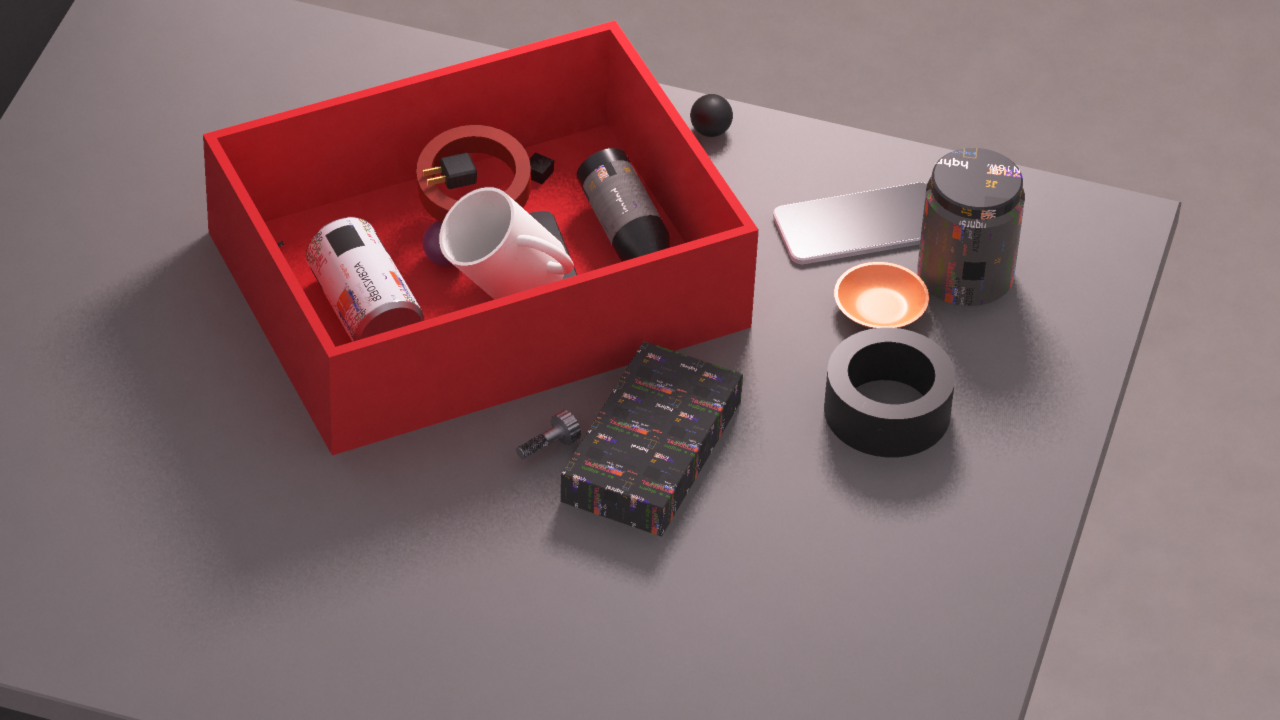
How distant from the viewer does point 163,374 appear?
3.59 m

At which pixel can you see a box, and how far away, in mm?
(651,438), 3502 mm

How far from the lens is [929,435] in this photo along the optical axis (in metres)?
3.54

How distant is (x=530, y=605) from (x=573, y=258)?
41.3 cm

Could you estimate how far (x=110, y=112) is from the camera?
3822 millimetres

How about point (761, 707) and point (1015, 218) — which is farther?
point (1015, 218)

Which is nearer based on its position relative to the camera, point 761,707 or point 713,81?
point 761,707

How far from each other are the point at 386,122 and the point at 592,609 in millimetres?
545

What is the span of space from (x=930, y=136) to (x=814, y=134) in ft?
4.70

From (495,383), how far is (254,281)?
23.7cm

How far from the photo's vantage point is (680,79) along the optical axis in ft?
17.42

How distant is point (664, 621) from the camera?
134.10 inches

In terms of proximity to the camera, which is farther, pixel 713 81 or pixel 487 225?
pixel 713 81

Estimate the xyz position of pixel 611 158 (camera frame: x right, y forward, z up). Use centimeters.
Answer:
(-2.6, 370.3, 18.1)

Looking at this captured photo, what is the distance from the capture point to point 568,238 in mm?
3719

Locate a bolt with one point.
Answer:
(558, 431)

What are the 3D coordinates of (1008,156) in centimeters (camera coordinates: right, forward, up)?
(46.8, 522.8, 25.9)

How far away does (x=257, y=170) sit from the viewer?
144.63 inches

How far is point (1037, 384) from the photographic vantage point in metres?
3.61
